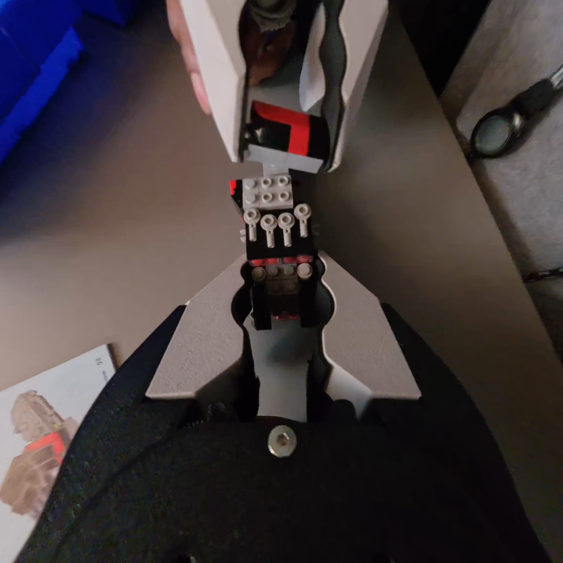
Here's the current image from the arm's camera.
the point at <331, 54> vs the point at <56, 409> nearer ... The point at <331, 54>
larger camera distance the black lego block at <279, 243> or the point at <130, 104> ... The point at <130, 104>
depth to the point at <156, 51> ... 19.4 cm
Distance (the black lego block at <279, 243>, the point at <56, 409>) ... 14.9 cm
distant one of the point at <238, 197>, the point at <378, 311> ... The point at <238, 197>
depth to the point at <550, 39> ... 13.8 cm
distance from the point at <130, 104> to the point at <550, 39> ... 27.5 cm
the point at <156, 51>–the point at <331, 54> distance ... 18.4 cm
